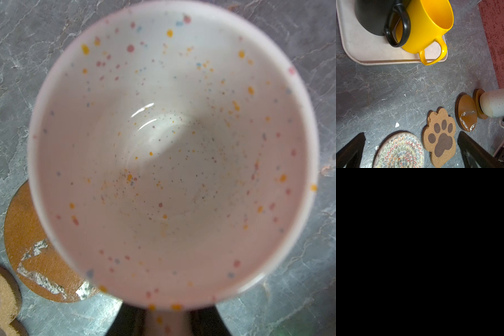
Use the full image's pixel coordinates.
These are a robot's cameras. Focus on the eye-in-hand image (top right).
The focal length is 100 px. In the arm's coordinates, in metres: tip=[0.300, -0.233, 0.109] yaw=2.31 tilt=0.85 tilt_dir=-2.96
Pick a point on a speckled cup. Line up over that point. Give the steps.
Speckled cup: at (502, 101)
Spot straight below the gripper: (382, 123)
Gap right in the image ≈ 0.334 m
Gap up in the image ≈ 0.041 m
Image right, in the arm's axes = (cos(yaw), sin(yaw)) = (cos(2.31), sin(2.31)) = (-0.674, 0.739)
Image up, in the arm's axes = (-sin(yaw), cos(yaw)) = (-0.739, -0.674)
Move = gap right * image right + gap up * image up = 0.334 * (-0.674, 0.739) + 0.041 * (-0.739, -0.674) = (-0.255, 0.219) m
Goal = tip + move = (0.300, -0.233) + (-0.255, 0.219) = (0.045, -0.014) m
Length of the move = sqrt((-0.255)^2 + 0.219^2) = 0.336 m
Lined up before the move (within 0.02 m)? 0.336 >= 0.02, so no
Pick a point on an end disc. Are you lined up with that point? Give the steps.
End disc: at (476, 100)
Spot straight below the gripper: (382, 123)
Gap right in the image ≈ 0.334 m
Gap up in the image ≈ 0.049 m
Image right, in the arm's axes = (cos(yaw), sin(yaw)) = (cos(2.31), sin(2.31)) = (-0.674, 0.739)
Image up, in the arm's axes = (-sin(yaw), cos(yaw)) = (-0.739, -0.674)
Move = gap right * image right + gap up * image up = 0.334 * (-0.674, 0.739) + 0.049 * (-0.739, -0.674) = (-0.261, 0.214) m
Goal = tip + move = (0.300, -0.233) + (-0.261, 0.214) = (0.039, -0.019) m
Length of the move = sqrt((-0.261)^2 + 0.214^2) = 0.338 m
Lined up (within 0.02 m)? 0.338 >= 0.02, so no
